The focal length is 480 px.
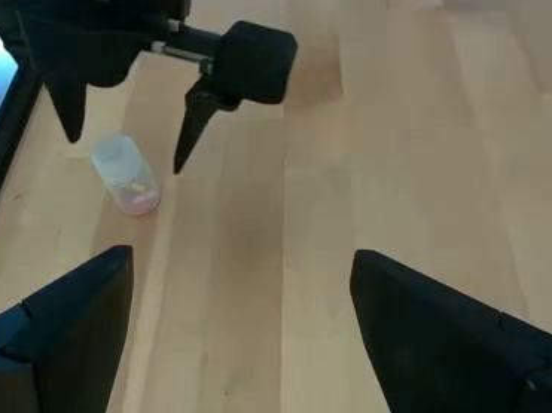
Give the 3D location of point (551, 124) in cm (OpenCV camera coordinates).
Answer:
(19.4, -6.0, 37.5)

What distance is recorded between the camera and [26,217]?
0.37 m

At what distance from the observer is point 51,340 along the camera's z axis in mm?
61

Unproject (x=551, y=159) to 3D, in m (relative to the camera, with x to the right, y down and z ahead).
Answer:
(0.185, -0.033, 0.359)

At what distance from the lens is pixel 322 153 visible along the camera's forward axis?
1.239 ft

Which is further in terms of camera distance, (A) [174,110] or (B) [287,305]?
(A) [174,110]

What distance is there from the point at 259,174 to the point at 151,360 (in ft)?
0.51

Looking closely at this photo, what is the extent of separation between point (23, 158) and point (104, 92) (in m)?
0.10

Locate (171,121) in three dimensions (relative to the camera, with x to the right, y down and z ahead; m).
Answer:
(-0.091, -0.075, 0.410)

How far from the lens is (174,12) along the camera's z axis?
25.8 centimetres

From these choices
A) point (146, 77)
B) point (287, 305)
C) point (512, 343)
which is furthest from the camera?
point (146, 77)

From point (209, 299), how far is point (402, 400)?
0.793 ft

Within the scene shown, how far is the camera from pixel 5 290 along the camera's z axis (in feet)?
1.10

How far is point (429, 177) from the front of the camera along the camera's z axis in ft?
1.18

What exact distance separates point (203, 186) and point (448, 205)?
174 millimetres

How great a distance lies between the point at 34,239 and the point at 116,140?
11.0cm

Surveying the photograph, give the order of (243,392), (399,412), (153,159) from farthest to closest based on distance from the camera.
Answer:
(153,159) > (243,392) > (399,412)

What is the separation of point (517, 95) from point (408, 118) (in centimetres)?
8.1

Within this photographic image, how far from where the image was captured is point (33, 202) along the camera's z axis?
0.38m

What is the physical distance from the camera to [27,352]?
57mm

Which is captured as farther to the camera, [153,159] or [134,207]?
[153,159]

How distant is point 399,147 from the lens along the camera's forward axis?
1.228 feet
